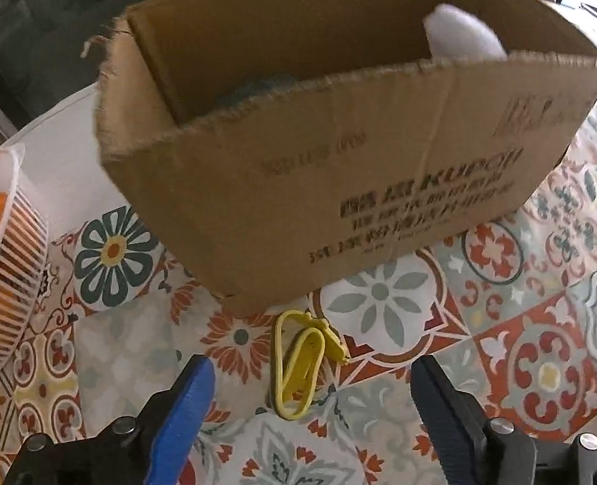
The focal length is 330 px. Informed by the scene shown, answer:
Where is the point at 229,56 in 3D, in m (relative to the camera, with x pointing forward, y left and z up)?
(0.192, 0.046, 0.124)

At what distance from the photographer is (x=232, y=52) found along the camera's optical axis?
0.626ft

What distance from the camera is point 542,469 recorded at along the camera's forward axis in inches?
1.97

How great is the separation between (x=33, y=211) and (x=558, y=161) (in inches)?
16.73

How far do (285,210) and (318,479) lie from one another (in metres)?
0.149

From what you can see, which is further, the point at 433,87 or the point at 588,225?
the point at 588,225

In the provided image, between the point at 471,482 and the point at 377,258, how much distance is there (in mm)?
152

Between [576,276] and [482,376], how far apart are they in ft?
0.392

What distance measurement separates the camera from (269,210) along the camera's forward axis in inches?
4.70

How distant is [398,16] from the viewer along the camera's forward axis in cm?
19.8

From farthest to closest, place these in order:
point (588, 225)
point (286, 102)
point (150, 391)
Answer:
1. point (588, 225)
2. point (150, 391)
3. point (286, 102)

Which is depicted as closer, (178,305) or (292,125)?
(292,125)

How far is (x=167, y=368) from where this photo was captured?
194 millimetres

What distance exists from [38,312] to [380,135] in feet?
0.988

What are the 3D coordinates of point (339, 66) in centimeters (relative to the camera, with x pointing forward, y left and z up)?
(22.6, -2.9, 13.4)

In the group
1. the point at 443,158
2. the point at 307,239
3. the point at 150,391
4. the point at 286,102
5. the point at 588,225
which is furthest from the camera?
the point at 588,225

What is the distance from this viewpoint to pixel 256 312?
0.201 meters

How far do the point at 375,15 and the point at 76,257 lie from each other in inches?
12.09

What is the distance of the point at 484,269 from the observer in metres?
0.203

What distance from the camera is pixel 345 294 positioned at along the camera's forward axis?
0.206 metres

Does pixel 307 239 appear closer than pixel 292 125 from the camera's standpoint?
No

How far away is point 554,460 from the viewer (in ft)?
0.167

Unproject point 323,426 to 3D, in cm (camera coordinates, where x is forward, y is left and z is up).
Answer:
(16.9, -1.4, -10.5)
